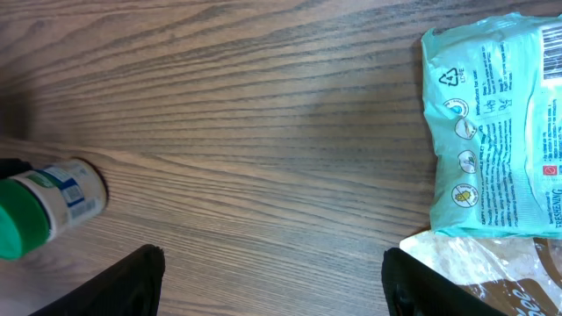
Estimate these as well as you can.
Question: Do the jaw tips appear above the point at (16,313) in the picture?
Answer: yes

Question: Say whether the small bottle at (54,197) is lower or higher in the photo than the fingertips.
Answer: higher

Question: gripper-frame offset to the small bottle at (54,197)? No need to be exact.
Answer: 20 centimeters left, 6 centimeters down, 13 centimeters forward

